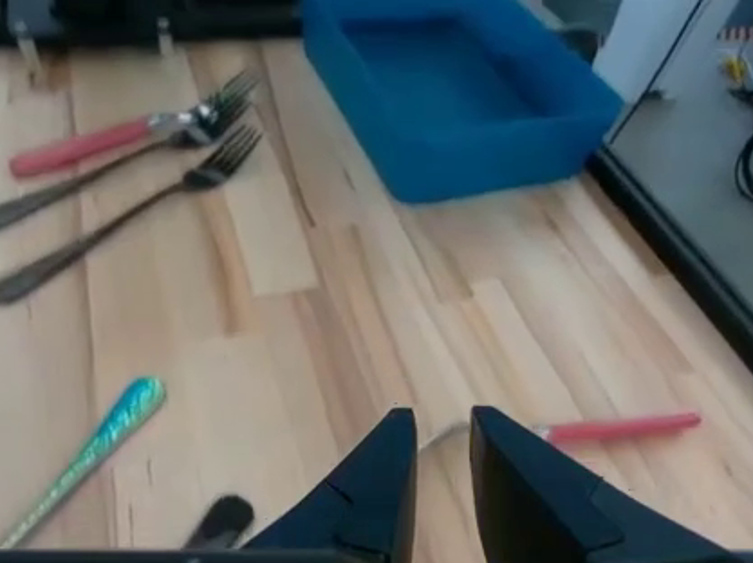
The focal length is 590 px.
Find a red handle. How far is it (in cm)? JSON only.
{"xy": [65, 152], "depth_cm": 40.1}
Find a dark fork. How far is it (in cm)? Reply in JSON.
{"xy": [219, 168], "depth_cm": 41.7}
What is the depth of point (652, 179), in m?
1.945
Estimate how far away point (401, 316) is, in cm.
36.4
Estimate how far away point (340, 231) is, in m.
0.402
